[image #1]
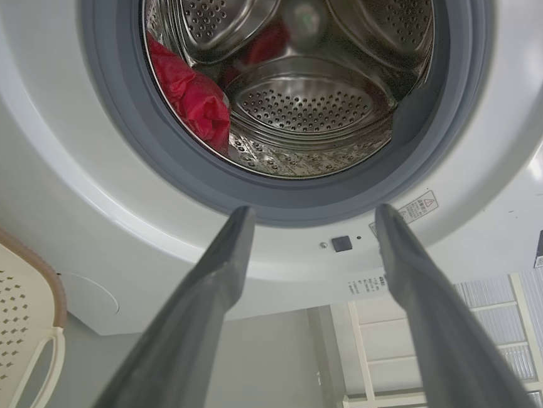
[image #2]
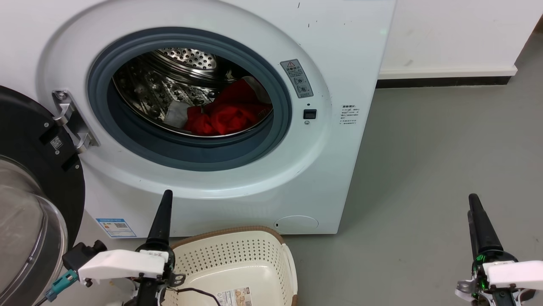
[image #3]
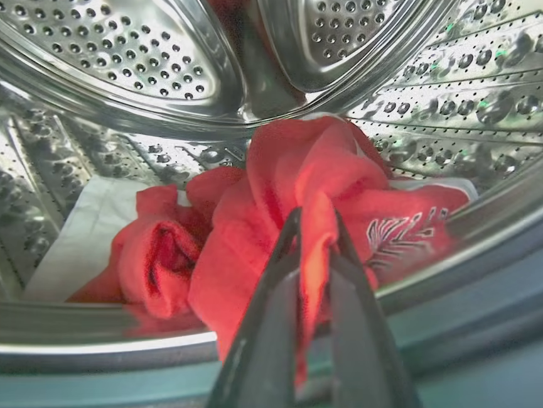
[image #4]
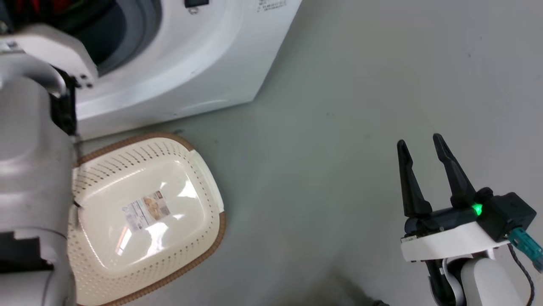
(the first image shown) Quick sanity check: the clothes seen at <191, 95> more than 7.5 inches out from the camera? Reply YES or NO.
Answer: YES
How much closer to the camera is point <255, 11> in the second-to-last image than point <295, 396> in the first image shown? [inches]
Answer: 36.8 inches
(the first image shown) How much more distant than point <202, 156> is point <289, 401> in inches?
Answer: About 31.7 inches
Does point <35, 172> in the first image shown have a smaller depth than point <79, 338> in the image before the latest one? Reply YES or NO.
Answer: NO
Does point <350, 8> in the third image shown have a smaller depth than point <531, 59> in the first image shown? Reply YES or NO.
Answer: NO
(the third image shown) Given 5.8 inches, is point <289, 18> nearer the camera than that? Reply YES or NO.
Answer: NO
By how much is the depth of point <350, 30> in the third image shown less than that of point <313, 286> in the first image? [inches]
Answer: 3.0 inches
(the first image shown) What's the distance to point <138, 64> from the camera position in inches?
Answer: About 13.2 inches
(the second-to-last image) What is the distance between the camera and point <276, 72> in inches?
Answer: About 14.2 inches
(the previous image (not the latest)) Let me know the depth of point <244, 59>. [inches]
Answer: About 13.6 inches
